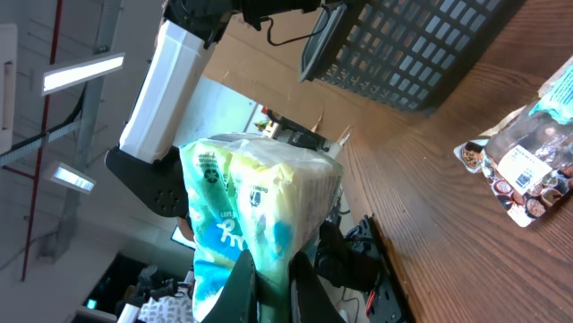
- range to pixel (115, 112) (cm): 388.5
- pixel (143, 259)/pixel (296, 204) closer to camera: pixel (296, 204)
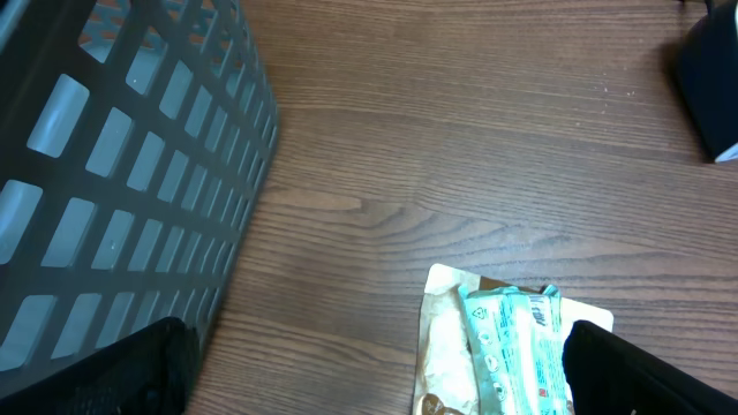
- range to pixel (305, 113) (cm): 37.4
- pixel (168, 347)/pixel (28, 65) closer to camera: pixel (168, 347)
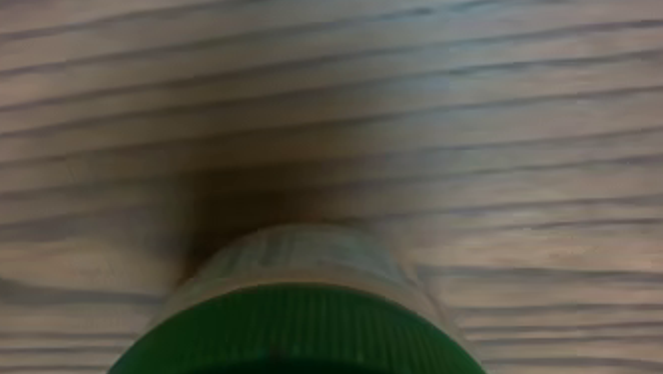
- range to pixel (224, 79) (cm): 14.6
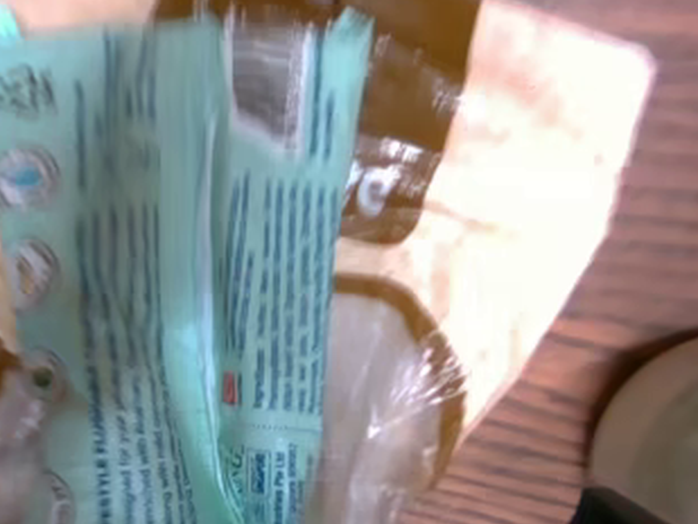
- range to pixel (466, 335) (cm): 18.5
